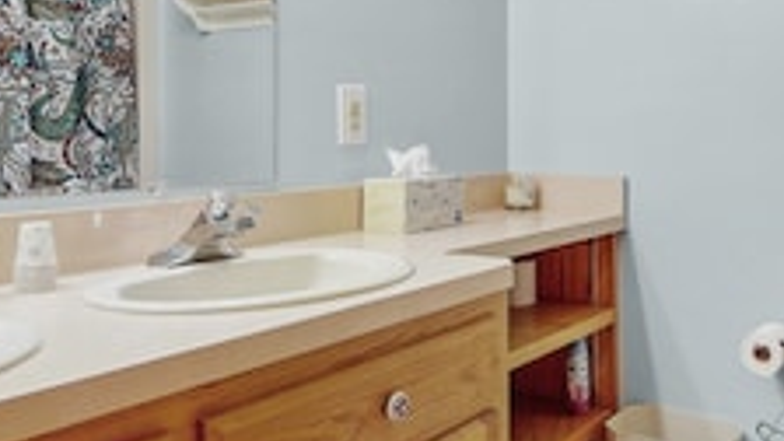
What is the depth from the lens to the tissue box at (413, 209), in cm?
177.3
